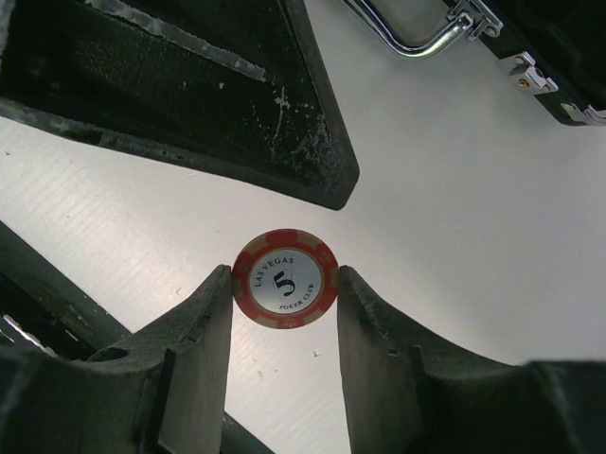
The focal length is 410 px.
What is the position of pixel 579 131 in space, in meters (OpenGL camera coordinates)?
(0.171, 0.059, -0.255)

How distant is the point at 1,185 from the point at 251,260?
0.169 m

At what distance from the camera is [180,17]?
0.080 m

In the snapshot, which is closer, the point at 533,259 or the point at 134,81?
the point at 134,81

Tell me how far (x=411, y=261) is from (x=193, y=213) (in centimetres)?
13.7

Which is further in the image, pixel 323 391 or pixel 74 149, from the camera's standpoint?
pixel 323 391

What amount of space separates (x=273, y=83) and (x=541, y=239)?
0.795ft

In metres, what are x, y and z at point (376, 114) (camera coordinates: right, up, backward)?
(0.042, 0.065, -0.237)

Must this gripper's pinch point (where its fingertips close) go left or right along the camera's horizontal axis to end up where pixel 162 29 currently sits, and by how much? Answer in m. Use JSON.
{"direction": "left", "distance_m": 0.021}

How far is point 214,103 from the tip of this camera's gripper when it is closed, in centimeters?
7.6

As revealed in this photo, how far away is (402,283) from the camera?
0.261 metres

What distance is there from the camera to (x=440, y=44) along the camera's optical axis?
21.4cm

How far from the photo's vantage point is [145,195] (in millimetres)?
229

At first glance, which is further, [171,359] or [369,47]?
[369,47]

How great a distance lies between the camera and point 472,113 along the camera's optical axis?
24.4cm

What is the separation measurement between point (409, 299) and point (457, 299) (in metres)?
0.033

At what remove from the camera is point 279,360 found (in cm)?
26.1

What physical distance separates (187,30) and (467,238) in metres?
0.225

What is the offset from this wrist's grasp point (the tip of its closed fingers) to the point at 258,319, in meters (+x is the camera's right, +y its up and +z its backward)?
(-0.011, -0.017, -0.001)

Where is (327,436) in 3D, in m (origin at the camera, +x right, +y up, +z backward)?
(0.016, -0.143, -0.278)

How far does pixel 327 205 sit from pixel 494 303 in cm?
21.0

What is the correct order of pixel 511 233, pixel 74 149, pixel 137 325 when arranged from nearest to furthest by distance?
1. pixel 74 149
2. pixel 137 325
3. pixel 511 233

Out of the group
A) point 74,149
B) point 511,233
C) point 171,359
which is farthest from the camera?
point 511,233

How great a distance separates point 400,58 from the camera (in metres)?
0.232

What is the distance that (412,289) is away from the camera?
0.263m

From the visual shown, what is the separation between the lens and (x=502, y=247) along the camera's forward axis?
10.43 inches

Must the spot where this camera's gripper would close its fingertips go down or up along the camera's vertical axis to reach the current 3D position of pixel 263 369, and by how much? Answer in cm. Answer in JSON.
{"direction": "down", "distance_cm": 7.4}
